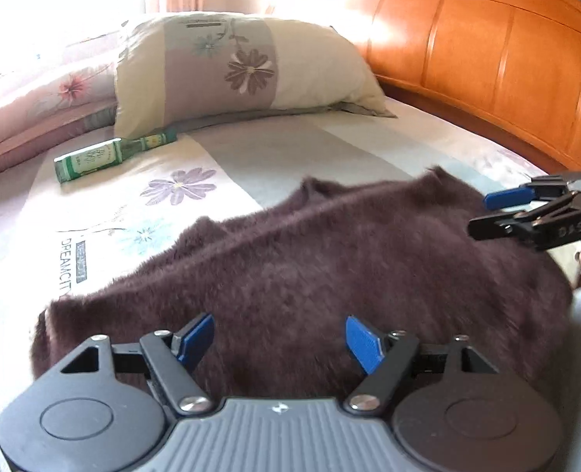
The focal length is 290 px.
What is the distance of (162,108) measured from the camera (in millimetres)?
490

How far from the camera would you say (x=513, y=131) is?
0.575 m

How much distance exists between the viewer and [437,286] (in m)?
0.181

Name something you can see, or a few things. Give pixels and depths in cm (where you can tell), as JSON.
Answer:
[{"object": "dark brown fuzzy garment", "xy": [322, 268], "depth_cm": 19.8}, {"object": "orange wooden headboard", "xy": [496, 66]}, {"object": "green bottle", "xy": [108, 157], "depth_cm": 43.1}, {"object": "flowered pillow", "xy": [240, 66], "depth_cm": 51.7}]

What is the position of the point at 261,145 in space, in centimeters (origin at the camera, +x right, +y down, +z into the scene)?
(-4.9, -15.7, 47.8)

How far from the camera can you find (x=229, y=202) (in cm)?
35.0

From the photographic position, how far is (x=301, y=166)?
1.378 feet

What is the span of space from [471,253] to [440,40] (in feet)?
2.754

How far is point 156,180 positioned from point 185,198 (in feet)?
0.280

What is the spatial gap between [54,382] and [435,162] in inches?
21.66

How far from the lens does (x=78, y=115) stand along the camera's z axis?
1.796 ft

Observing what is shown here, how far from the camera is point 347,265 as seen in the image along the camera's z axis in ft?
0.653

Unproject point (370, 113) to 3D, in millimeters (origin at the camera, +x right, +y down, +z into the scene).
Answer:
(200, -307, 653)

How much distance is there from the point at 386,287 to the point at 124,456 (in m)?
0.175

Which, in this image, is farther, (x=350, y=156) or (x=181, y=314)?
(x=350, y=156)

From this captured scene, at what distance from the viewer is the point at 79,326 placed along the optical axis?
14.3 cm

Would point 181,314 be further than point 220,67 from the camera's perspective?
No

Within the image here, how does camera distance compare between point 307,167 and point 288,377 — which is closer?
point 288,377
